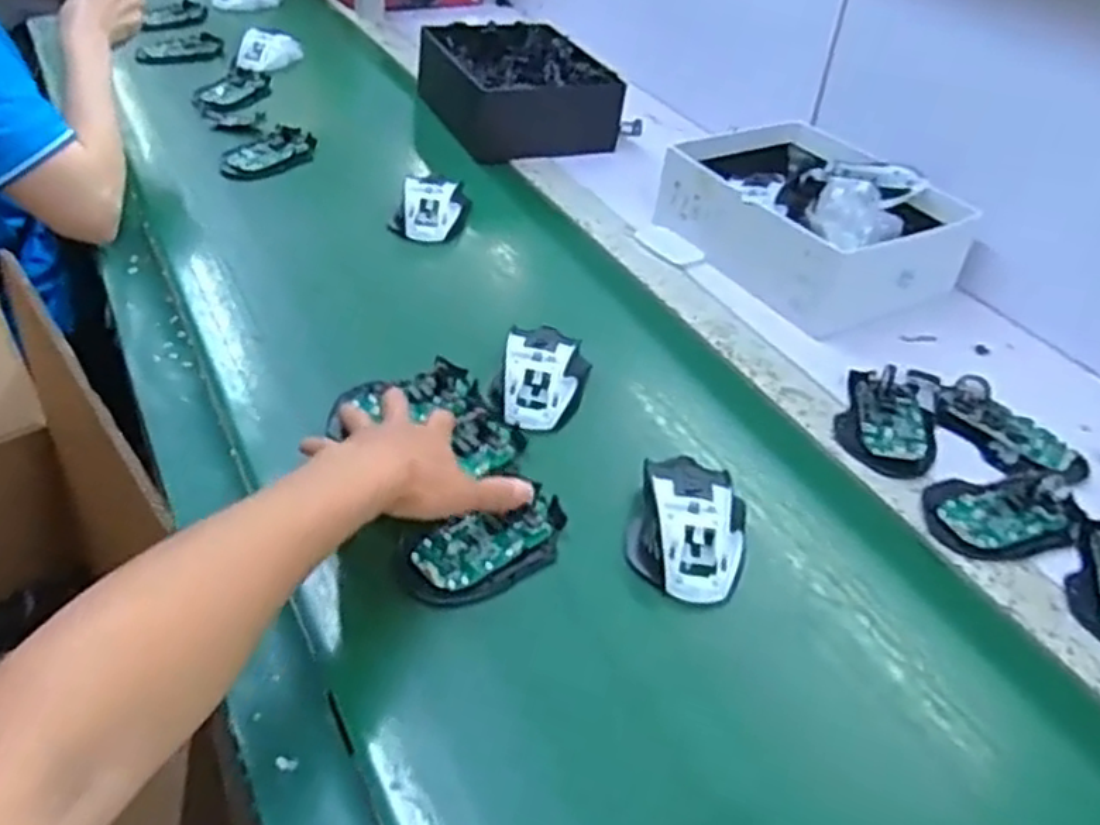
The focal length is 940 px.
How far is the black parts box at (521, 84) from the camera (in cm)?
115.9
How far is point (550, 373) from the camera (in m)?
0.703
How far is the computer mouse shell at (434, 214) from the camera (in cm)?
94.0
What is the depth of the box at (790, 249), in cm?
92.0
